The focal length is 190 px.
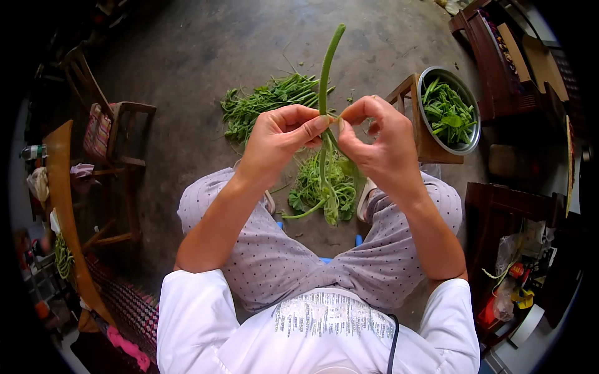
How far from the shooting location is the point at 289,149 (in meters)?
0.20

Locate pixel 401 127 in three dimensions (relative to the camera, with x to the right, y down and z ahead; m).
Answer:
(0.095, -0.057, 0.159)

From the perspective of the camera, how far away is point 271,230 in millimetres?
459

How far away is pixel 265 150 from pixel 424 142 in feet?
1.54

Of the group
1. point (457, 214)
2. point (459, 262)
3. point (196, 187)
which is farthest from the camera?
point (196, 187)

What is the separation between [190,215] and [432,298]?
17.04 inches

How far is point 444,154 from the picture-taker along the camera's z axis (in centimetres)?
44.9

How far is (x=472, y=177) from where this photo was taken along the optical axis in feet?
2.50

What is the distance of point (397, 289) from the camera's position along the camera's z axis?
1.084ft

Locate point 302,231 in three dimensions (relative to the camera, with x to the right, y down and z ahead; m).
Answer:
(0.003, 0.185, 0.794)

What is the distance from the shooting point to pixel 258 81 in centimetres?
71.4

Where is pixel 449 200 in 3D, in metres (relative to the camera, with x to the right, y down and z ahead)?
(0.255, 0.023, 0.259)

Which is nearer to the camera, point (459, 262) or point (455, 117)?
point (459, 262)

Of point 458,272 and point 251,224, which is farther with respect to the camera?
point 251,224

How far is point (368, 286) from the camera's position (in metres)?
0.38

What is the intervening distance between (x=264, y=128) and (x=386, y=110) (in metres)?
0.13

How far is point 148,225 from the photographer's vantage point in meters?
0.83

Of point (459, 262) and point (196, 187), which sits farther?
point (196, 187)

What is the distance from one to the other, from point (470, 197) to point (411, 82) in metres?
0.72

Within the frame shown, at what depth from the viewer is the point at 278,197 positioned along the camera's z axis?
778 mm

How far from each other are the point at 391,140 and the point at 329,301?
0.27 meters

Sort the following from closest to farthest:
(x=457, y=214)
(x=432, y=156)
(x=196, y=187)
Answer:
(x=457, y=214) < (x=196, y=187) < (x=432, y=156)

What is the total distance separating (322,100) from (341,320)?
0.31 meters
